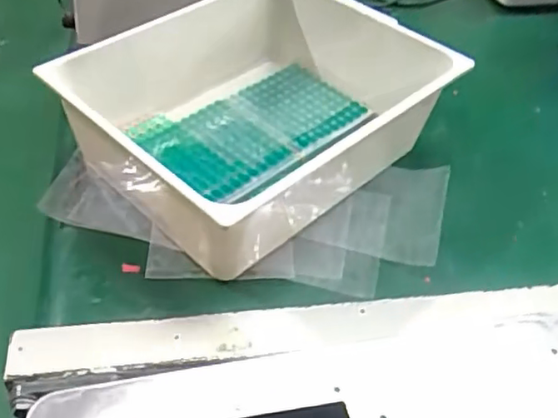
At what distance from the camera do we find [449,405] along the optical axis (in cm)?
37.1

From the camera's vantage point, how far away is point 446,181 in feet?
2.169

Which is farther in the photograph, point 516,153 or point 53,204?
point 516,153

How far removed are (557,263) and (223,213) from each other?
0.383 metres

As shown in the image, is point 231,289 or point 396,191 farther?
point 396,191

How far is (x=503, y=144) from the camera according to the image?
729 mm

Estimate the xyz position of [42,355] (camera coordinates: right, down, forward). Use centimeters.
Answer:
(-19.7, 12.2, 50.3)

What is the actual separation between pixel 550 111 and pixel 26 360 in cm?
67.2

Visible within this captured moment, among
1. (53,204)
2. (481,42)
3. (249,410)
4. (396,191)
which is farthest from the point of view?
(481,42)

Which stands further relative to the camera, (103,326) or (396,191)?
(396,191)

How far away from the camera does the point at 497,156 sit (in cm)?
71.2

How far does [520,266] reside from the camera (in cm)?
64.5

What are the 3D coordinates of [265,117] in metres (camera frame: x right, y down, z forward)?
(-0.017, -0.109, 0.739)

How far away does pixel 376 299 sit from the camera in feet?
1.892

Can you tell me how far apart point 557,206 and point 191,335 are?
0.432 meters

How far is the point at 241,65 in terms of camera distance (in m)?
0.773

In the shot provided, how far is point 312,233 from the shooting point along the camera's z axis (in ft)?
2.038

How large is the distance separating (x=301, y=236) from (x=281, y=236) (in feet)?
0.121

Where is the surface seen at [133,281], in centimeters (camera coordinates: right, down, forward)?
(-13.5, 6.7, 56.8)

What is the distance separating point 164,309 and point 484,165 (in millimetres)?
382

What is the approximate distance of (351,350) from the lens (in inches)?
15.26

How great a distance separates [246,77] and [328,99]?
0.375 ft

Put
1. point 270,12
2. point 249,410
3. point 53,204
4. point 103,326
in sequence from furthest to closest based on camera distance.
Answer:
point 270,12 > point 53,204 > point 103,326 > point 249,410
